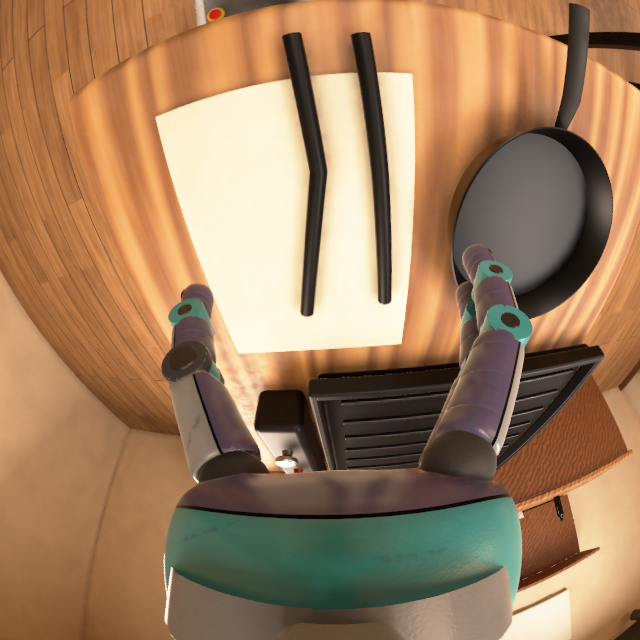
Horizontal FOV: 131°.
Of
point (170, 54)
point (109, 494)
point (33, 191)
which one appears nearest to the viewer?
point (170, 54)

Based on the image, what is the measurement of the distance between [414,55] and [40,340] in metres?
2.877

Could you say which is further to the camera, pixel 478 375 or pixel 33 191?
pixel 33 191

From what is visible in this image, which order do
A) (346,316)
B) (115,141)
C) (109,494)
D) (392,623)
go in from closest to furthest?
(392,623), (115,141), (346,316), (109,494)

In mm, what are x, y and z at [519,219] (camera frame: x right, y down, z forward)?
(245, -123, 268)

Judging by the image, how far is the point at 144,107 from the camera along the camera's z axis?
0.195m

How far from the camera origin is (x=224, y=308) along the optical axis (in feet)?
1.233

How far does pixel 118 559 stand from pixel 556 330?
340.5 centimetres

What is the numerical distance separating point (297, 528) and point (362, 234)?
0.300 m

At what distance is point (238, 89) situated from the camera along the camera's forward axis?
0.635 ft

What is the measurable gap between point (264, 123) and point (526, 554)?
2826mm

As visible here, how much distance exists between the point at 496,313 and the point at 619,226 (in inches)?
19.23

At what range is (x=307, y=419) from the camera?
49.9cm

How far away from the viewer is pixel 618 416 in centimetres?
179.5

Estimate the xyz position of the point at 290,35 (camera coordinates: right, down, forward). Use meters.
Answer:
(-0.025, -0.240, 0.148)

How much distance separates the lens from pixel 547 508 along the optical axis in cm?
143.2

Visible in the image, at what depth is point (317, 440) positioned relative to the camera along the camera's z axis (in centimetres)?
62.0

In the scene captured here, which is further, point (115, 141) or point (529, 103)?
point (115, 141)

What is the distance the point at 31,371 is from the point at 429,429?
278.0cm

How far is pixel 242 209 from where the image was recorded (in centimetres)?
28.1

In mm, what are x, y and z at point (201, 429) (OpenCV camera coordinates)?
(-29, 27, 61)

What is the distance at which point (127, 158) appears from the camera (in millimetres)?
231

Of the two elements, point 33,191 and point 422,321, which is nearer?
point 422,321
